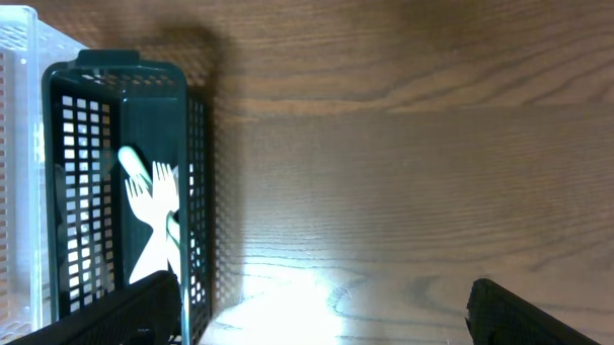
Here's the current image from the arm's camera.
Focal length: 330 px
With respect to the gripper tips, the lateral displacement of the basket at (120, 102) is 9 in left.
In this image, the depth of the basket at (120, 102) is roughly 14 in.
